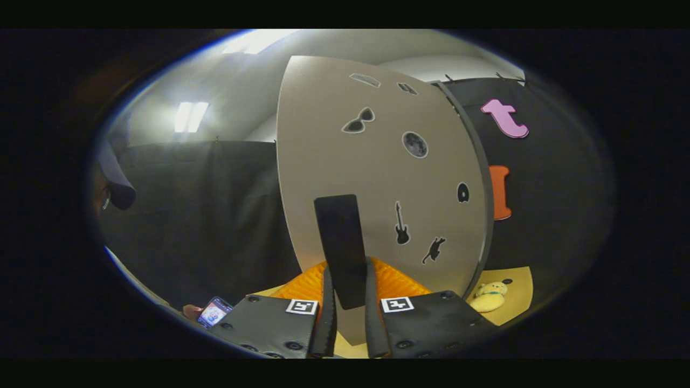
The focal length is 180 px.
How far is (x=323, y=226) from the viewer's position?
0.118m

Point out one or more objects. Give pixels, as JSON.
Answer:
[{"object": "phone", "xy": [214, 311]}, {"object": "grey cabinet door", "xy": [377, 178]}, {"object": "yellow plush toy", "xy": [488, 296]}, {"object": "dark cap", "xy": [116, 178]}, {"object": "pale yellow tabletop", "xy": [515, 291]}]
